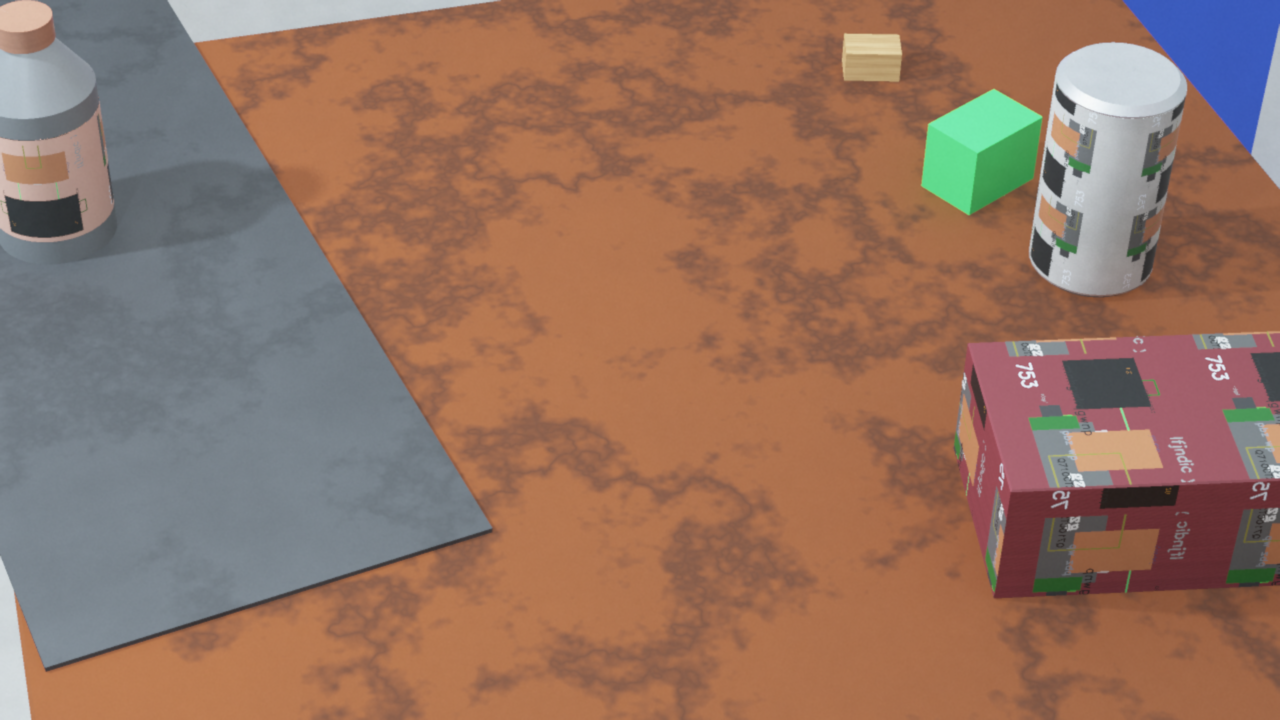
Need depth of the bottle at (50, 145) from the camera. Reply in plain English.
In this image, the depth of the bottle at (50, 145) is roughly 1.25 meters.
So how far away from us is the block at (871, 57) in this picture? Reply in plain English.
Measured from the camera, the block at (871, 57) is 1.44 meters away.
Distance of the can at (1106, 168) from the lens? Reply in plain English.
In this image, the depth of the can at (1106, 168) is roughly 1.23 meters.
Camera distance of point (1262, 714)? Reply in plain English.
The z-distance from the camera to point (1262, 714) is 1.07 meters.
